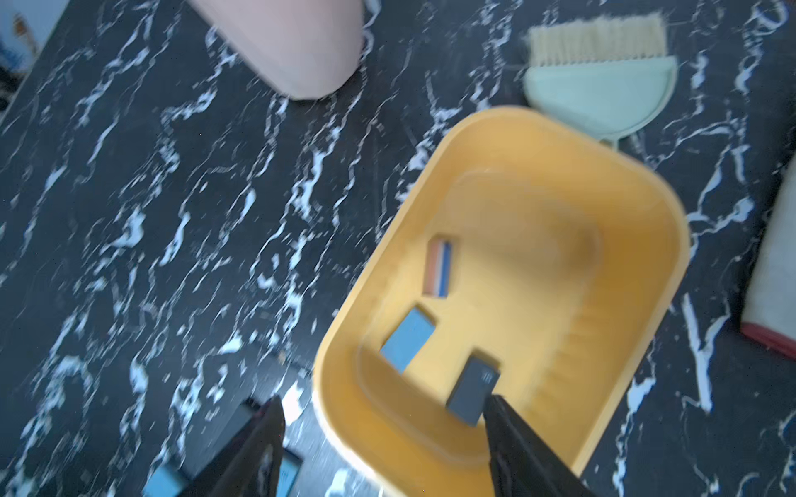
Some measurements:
**The blue eraser at <407, 340> is on the left or the right of the end effector?**
right

**The striped eraser at <440, 249> sits on which side of the fingers, left or right?**
right

**how far is the hand from the dark grey eraser at <479, 377> at the finger tips**
~14.9cm

